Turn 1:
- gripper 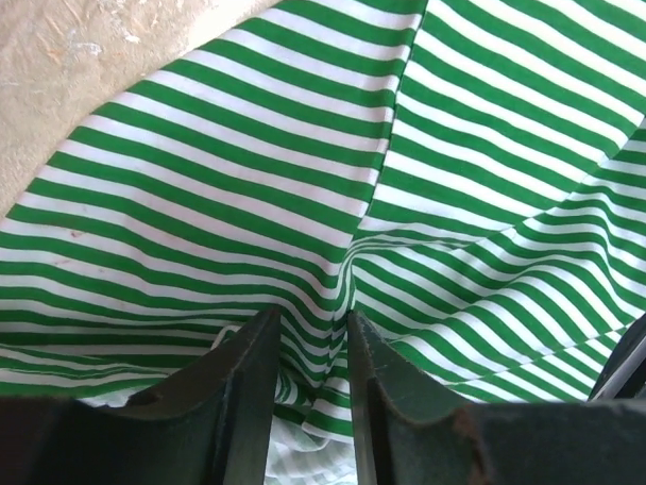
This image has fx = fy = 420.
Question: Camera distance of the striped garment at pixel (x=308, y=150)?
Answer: About 13.5 centimeters.

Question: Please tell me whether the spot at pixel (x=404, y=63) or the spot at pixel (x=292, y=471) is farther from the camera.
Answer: The spot at pixel (x=292, y=471).

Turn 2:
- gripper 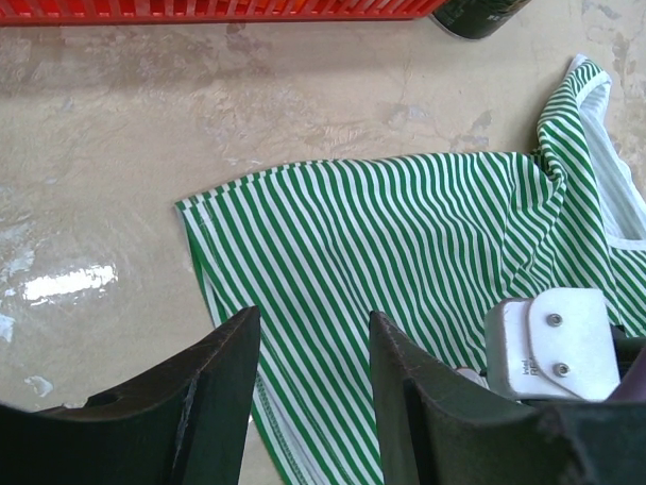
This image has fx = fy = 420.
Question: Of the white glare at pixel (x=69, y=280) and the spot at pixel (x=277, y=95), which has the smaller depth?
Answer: The white glare at pixel (x=69, y=280).

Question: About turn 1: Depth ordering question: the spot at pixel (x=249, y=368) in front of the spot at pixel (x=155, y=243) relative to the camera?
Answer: Yes.

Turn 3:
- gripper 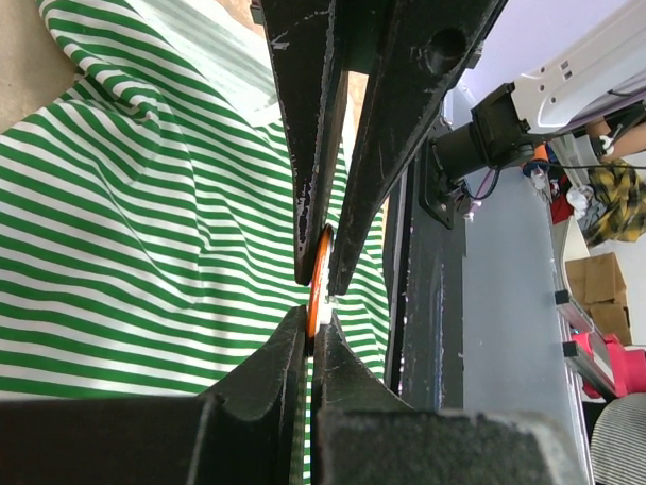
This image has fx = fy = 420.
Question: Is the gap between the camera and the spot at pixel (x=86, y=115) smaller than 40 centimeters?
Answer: Yes.

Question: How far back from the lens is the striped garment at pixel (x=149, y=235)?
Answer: About 22.9 centimeters.

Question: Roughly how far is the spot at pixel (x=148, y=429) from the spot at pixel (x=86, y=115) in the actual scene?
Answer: About 20.1 centimeters.

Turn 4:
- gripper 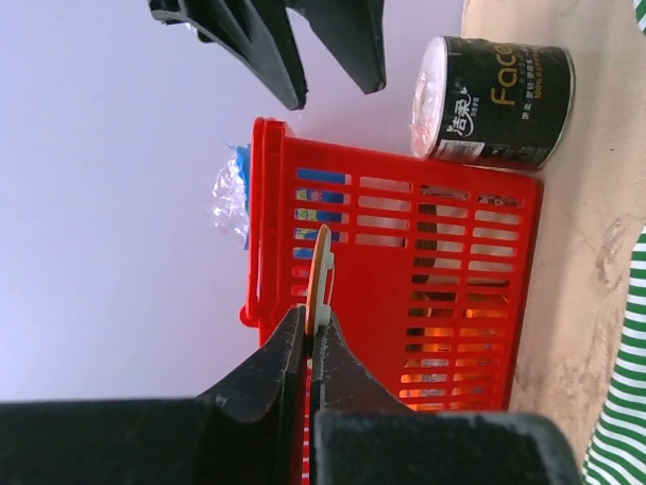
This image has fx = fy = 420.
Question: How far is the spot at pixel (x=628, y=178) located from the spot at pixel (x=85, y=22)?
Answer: About 63.0 centimeters.

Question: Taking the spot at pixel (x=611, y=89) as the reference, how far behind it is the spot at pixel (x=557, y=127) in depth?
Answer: About 4.6 centimeters.

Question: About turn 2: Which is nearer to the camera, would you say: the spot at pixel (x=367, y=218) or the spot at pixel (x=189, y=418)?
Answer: The spot at pixel (x=189, y=418).

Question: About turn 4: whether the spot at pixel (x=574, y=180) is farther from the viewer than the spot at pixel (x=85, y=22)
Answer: No.

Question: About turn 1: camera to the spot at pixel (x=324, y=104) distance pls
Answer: About 13.2 centimeters.

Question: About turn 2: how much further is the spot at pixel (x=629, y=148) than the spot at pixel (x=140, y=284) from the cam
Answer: About 20.5 centimeters.

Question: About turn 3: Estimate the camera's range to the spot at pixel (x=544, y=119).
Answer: About 43.6 centimeters.

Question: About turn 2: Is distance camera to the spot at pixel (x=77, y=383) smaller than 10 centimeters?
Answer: No.

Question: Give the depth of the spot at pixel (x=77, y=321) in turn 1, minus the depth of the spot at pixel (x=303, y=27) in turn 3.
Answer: 5.4 centimeters.

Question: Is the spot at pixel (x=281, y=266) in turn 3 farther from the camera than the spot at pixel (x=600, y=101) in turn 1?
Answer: Yes.

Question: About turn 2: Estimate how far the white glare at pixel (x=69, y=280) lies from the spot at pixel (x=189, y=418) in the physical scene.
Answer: About 22.7 centimeters.

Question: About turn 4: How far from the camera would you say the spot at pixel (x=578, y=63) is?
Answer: About 30.7 centimeters.

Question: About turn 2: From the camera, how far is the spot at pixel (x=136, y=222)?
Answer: About 27.6 centimeters.

